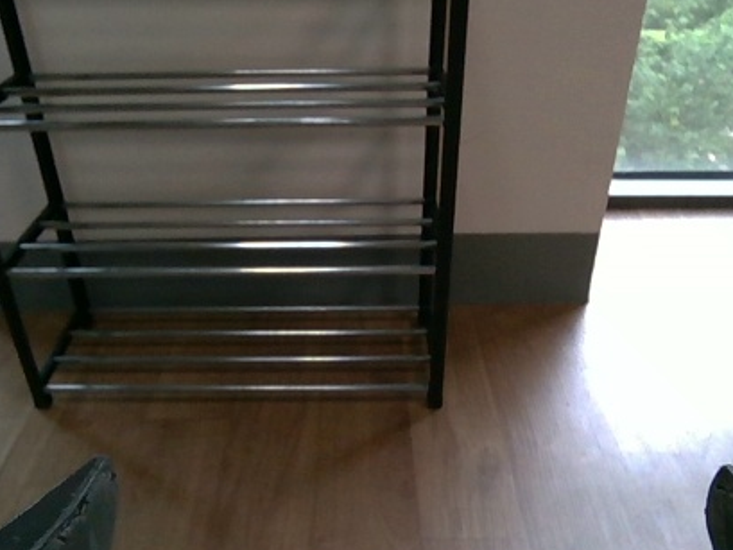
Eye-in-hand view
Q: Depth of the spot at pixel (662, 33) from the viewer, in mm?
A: 1305 mm.
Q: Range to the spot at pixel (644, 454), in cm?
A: 79.5 cm.
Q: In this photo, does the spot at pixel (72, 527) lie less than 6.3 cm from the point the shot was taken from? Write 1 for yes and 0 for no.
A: 0
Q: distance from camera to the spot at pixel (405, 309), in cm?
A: 106.4 cm.
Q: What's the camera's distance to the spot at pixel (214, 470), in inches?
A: 30.6 in.
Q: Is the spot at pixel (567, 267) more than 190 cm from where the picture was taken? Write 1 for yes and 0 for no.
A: 0
